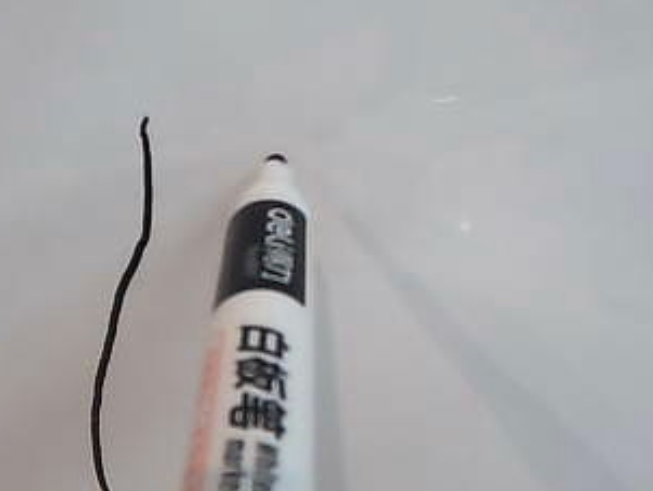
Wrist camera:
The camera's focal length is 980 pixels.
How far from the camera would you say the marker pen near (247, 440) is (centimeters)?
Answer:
11.2 cm.
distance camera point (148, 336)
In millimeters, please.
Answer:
237 mm.
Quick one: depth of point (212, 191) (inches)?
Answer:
8.4 in.
